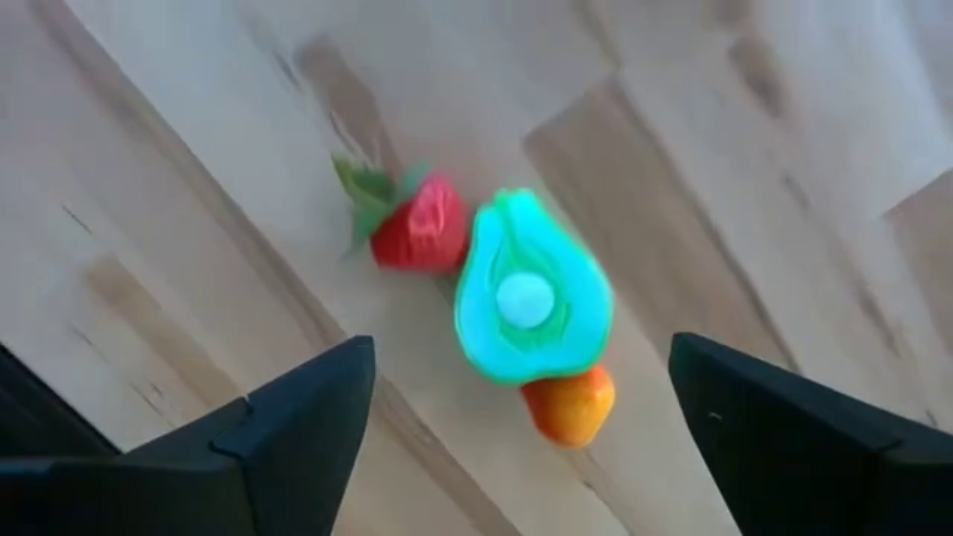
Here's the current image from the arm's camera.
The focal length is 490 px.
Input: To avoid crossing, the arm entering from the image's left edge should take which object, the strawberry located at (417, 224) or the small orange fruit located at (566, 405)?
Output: the strawberry
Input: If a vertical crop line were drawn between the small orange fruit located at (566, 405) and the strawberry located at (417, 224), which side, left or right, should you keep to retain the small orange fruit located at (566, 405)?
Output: right
